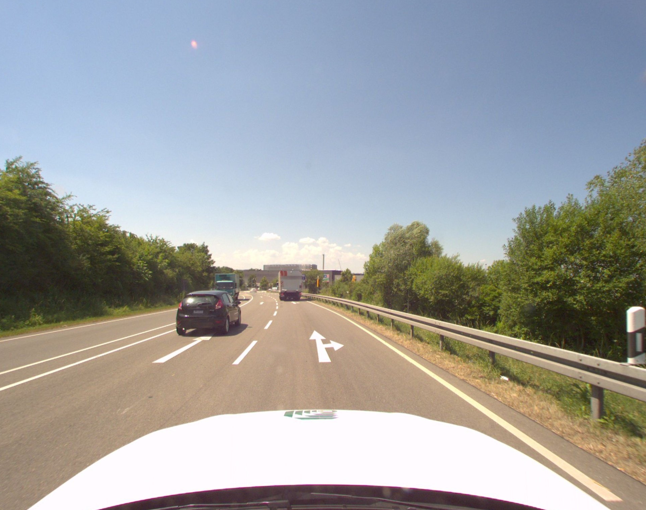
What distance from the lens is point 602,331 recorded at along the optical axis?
14.9 metres

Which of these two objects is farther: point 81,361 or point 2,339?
point 2,339

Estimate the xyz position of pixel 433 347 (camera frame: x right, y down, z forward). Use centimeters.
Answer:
(263, 220, 782)

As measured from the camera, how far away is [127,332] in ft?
37.5

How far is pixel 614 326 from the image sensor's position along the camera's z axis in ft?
47.4

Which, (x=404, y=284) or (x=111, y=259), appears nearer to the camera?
(x=111, y=259)

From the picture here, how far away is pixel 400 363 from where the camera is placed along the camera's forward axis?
253 inches

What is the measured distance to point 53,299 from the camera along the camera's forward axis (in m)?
17.5

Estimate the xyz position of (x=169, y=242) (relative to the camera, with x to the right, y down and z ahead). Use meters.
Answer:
(-19.76, -1.57, 41.28)

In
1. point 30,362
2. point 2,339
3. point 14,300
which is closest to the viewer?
point 30,362

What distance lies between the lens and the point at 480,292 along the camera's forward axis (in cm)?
2605

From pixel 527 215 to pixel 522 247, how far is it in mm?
1688

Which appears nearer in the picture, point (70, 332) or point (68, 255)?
point (70, 332)

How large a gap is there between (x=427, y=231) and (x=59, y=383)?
127 ft

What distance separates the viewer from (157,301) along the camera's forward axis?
29.2 meters

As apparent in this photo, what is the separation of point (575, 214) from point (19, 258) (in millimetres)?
26383

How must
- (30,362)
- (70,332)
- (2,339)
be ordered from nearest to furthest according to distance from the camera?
(30,362)
(2,339)
(70,332)

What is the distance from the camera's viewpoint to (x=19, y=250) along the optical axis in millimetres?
15795

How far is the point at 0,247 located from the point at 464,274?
30454mm

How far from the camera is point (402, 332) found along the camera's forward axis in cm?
1023

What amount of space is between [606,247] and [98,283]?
28359 millimetres

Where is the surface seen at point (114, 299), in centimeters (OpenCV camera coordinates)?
(-1620, 346, 2423)

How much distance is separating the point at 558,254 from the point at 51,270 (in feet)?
87.1
